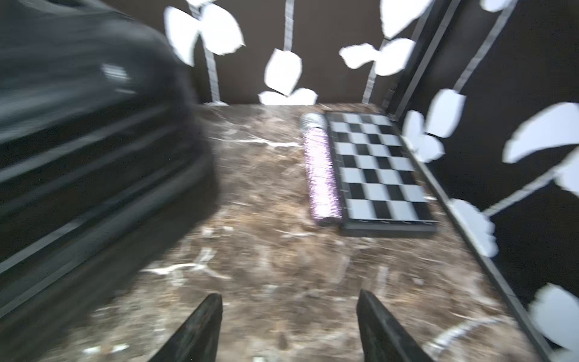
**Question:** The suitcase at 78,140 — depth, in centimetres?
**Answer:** ~14.9 centimetres

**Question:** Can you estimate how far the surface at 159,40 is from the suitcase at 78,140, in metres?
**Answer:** ~0.105 metres

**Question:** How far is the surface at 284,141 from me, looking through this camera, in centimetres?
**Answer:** ~43.2 centimetres

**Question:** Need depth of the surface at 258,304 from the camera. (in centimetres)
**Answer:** ~24.8 centimetres

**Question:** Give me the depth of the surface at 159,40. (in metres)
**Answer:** ~0.183 metres

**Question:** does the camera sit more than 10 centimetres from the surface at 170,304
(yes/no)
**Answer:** yes

